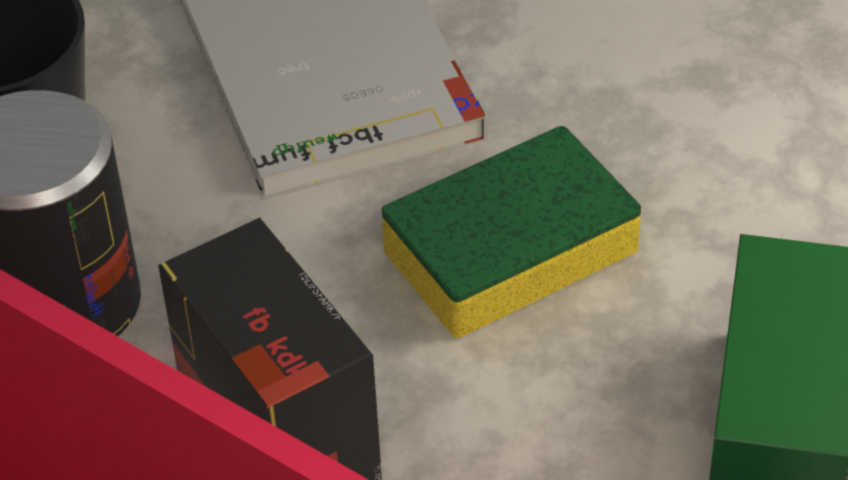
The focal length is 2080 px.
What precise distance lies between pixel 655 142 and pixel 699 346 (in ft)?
0.45

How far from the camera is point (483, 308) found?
3.161ft

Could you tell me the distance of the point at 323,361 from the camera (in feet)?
2.75

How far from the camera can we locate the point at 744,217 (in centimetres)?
101.9

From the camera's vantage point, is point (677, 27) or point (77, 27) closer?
point (77, 27)

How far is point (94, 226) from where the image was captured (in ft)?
3.01

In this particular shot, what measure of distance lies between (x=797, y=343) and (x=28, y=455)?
12.66 inches

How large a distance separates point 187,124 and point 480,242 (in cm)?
19.2

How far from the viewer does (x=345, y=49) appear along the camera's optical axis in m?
1.09

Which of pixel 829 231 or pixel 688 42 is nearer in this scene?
pixel 829 231

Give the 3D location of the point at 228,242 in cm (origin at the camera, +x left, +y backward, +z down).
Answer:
(8.3, -88.4, 0.1)

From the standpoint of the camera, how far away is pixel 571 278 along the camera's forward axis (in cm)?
98.6

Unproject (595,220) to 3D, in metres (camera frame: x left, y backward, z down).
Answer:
(-0.080, -0.976, -0.009)

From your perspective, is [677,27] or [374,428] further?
[677,27]

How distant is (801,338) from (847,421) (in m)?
0.05

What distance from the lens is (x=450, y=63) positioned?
3.531 feet

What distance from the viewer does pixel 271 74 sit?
1074mm
